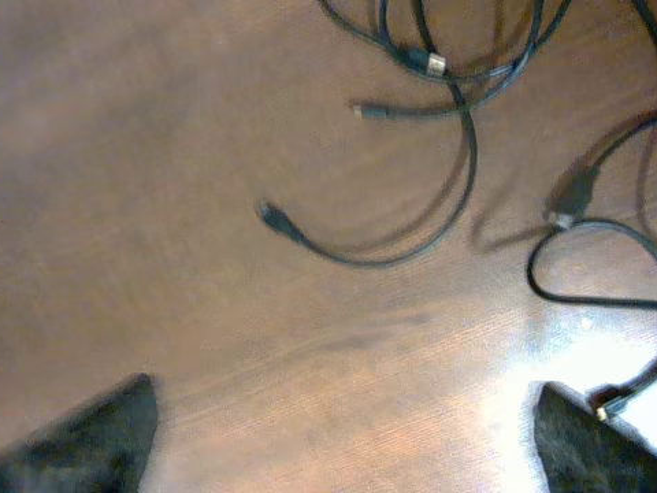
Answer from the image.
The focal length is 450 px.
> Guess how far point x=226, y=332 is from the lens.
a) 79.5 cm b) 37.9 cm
b
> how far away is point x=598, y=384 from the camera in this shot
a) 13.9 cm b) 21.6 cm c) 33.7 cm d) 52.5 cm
c
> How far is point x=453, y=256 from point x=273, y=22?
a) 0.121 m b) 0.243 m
b
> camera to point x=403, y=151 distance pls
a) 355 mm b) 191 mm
a
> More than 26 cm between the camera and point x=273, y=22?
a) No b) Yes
b
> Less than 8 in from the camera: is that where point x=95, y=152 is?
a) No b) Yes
a
